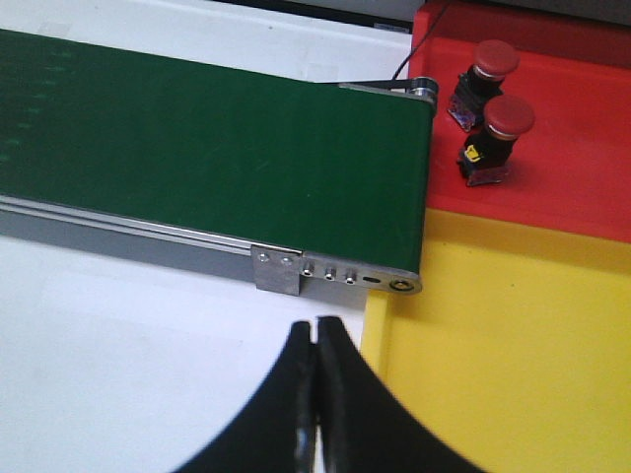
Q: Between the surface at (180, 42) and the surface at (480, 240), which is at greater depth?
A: It would be the surface at (180, 42).
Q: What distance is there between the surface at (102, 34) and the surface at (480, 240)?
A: The distance is about 42.1 cm.
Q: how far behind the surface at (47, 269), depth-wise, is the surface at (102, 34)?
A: It's 12.4 cm farther away.
